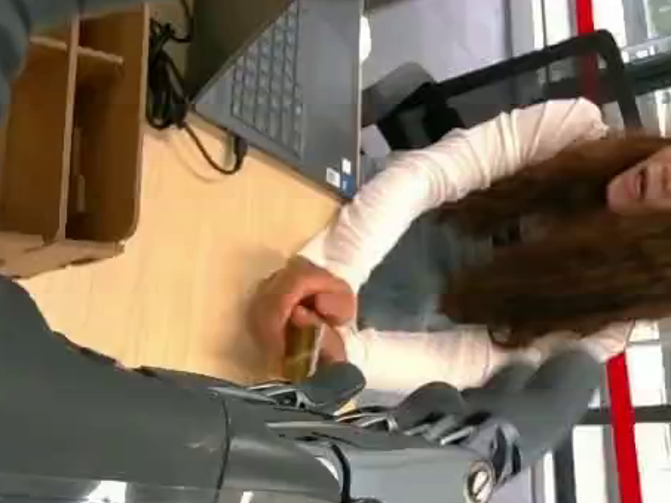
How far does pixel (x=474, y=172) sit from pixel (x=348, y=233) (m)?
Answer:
0.253
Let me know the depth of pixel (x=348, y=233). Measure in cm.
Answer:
71.1
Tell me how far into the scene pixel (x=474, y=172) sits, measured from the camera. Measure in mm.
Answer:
869
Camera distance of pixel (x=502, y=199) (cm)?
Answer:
90.1
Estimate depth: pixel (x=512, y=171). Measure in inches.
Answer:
34.9
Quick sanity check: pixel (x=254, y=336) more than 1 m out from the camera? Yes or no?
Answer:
no
